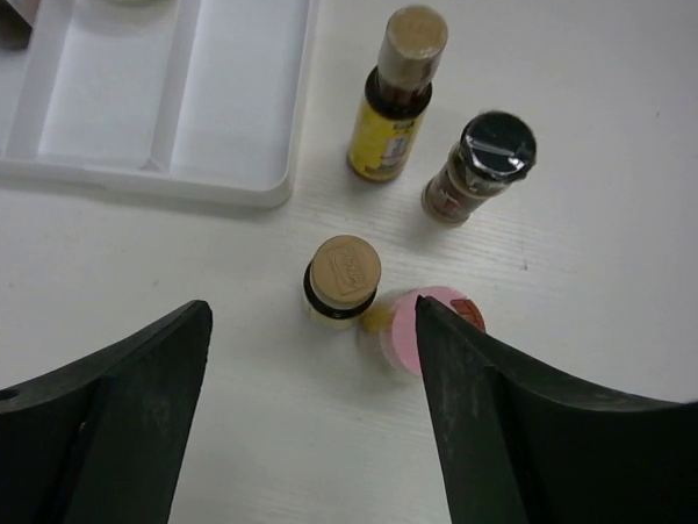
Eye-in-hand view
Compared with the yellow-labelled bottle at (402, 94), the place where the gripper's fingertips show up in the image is lower.
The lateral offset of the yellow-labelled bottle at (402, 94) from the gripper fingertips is 4.3 cm to the right.
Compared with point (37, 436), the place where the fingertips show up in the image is higher.
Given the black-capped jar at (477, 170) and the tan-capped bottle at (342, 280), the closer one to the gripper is the tan-capped bottle.
